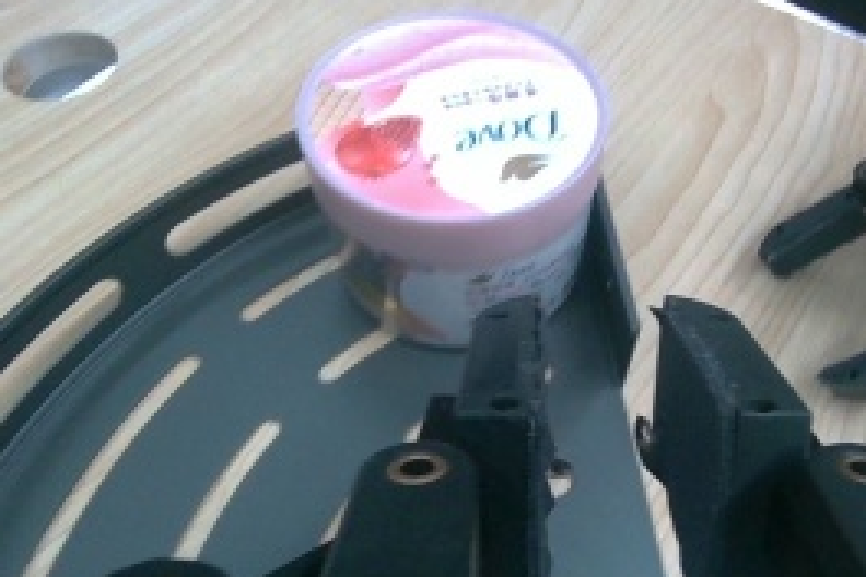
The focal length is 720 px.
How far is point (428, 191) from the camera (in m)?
0.202
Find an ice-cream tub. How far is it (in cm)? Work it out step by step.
Location: (451, 113)
Edge pixels: (327, 216), (604, 123)
Span in the image = sqrt((604 - 327)^2 + (216 - 123)^2) = 292 px
Actual span: about 8.9 cm
Depth = focal length * actual span / span in the image = 720 * 8.9 / 292 = 21.9 cm
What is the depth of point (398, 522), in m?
0.066
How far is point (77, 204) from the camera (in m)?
0.285
